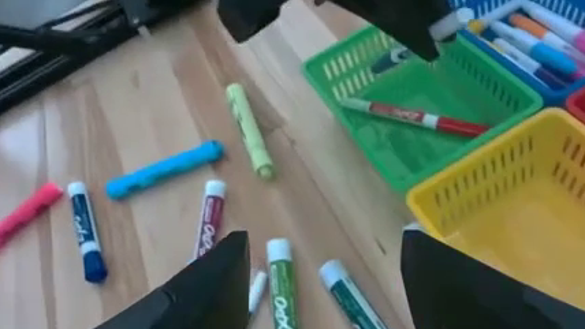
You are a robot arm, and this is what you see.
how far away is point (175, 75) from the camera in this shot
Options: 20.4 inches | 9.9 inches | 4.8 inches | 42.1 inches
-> 20.4 inches
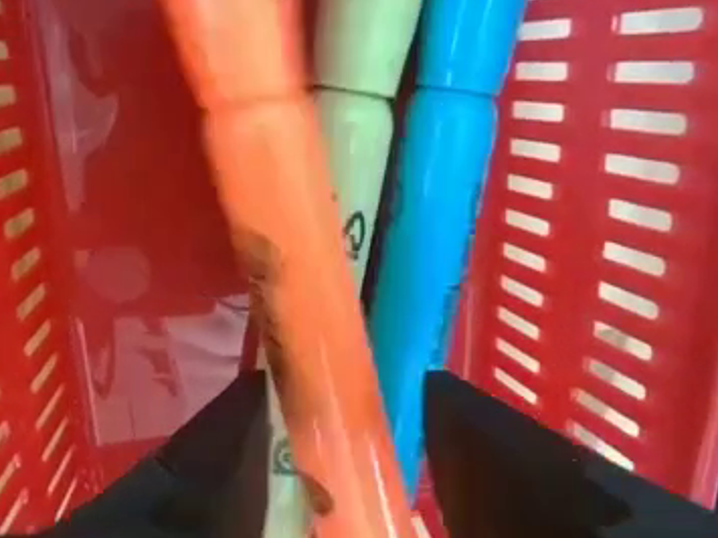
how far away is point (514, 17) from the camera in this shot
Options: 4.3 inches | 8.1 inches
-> 4.3 inches
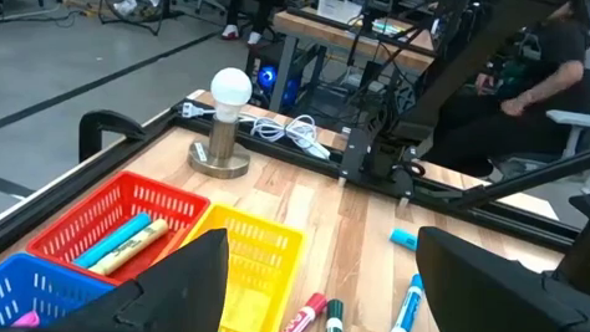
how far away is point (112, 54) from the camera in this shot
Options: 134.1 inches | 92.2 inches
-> 134.1 inches
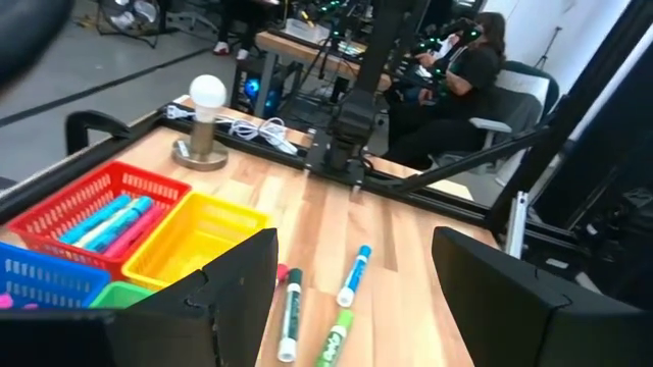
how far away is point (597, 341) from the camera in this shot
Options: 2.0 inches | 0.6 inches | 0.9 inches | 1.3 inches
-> 2.0 inches
